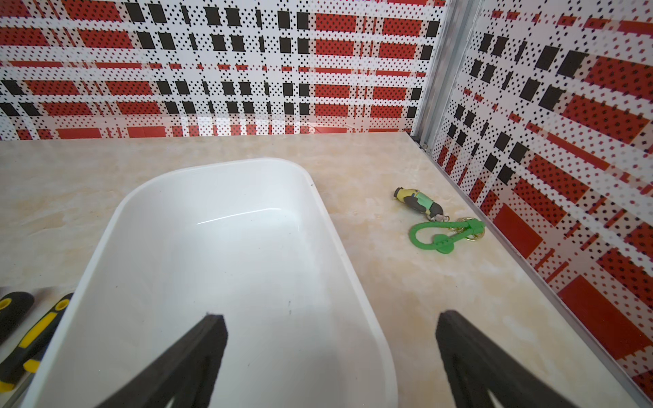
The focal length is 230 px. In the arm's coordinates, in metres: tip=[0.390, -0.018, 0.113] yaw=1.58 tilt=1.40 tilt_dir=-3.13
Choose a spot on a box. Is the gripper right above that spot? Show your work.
Box: at (230, 265)
Spot straight below the gripper: below the picture
Offset right in the picture ≈ -0.096 m
Offset up in the picture ≈ 0.103 m
Picture right, in the arm's axes = (cos(yaw), sin(yaw)) = (cos(1.58), sin(1.58)) = (-0.009, 1.000)
Picture up, in the arm's axes = (-sin(yaw), cos(yaw)) = (-1.000, -0.009)
Move = offset right × picture right + offset up × picture up = -0.096 × (-0.009, 1.000) + 0.103 × (-1.000, -0.009) = (-0.102, -0.097) m
Goal = tip + move = (0.390, -0.018) + (-0.102, -0.097) = (0.288, -0.115) m
Distance to move = √((-0.102)² + (-0.097)²) = 0.141 m
Lined up (within 0.02 m)? 0.141 ≥ 0.02, so no
